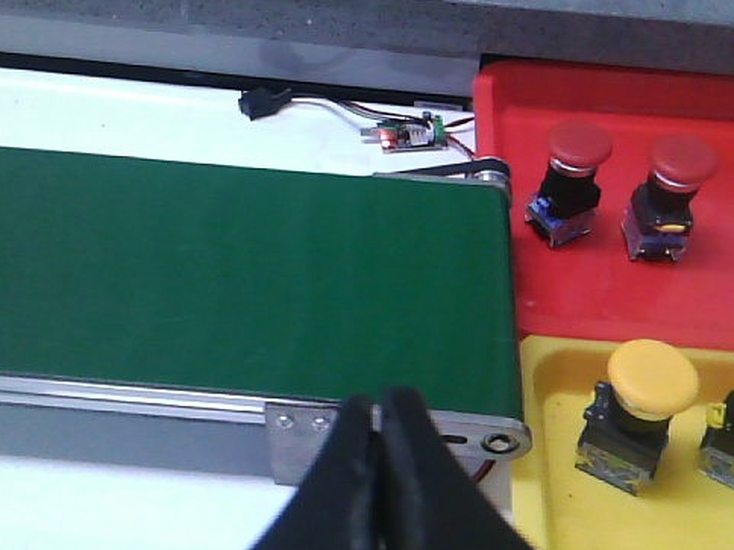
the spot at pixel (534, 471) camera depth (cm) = 34.8
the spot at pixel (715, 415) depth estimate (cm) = 36.0
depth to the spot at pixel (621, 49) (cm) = 52.3
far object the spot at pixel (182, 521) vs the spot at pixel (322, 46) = spot at pixel (322, 46)
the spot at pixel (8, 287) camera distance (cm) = 35.7
